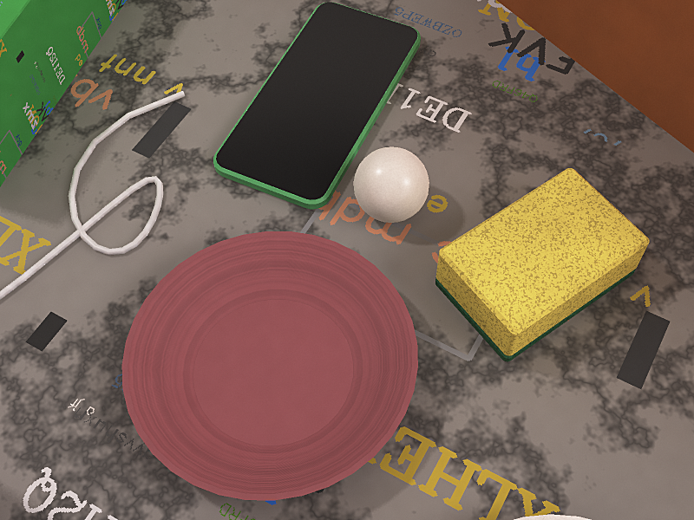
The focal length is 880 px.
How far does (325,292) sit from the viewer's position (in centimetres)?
48.0

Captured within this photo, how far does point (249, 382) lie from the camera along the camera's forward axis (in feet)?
1.504

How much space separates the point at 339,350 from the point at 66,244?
0.563 feet

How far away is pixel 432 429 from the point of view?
447 millimetres

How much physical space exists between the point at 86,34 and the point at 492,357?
336 mm

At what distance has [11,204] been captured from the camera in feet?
1.727

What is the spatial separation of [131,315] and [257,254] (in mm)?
77

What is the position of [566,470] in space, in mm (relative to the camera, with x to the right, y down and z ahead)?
(108, 104, 435)

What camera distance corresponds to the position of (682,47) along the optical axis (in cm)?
49.8

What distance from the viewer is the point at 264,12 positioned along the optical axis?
0.608m

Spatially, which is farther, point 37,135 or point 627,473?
point 37,135

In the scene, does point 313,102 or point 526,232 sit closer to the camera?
point 526,232

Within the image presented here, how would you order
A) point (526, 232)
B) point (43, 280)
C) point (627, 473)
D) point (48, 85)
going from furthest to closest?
point (48, 85), point (43, 280), point (526, 232), point (627, 473)

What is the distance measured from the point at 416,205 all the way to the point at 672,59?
0.565ft

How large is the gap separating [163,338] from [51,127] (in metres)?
0.181

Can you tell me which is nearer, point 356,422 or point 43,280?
point 356,422

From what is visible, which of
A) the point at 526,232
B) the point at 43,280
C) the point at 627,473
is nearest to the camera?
the point at 627,473

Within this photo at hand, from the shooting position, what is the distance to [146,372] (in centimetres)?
44.8

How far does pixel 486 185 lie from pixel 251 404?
193 millimetres

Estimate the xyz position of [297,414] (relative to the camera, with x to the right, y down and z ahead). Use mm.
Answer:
(-25, 79, 449)

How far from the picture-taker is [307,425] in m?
0.445

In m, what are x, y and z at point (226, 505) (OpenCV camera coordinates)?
(-0.058, 0.119, 0.429)

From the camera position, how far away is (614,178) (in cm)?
52.8
